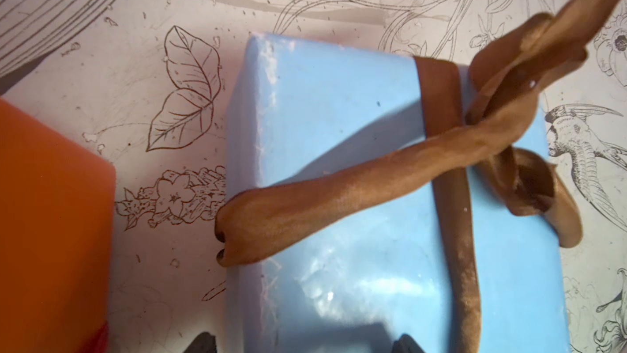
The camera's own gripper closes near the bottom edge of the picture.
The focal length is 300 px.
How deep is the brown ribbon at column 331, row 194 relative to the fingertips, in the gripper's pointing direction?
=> approximately 14 mm
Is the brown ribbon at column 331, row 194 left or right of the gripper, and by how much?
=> 7 mm right
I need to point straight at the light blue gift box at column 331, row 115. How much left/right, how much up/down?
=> 8 mm right, 62 mm up
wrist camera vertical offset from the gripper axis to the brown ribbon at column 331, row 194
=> 46 mm up
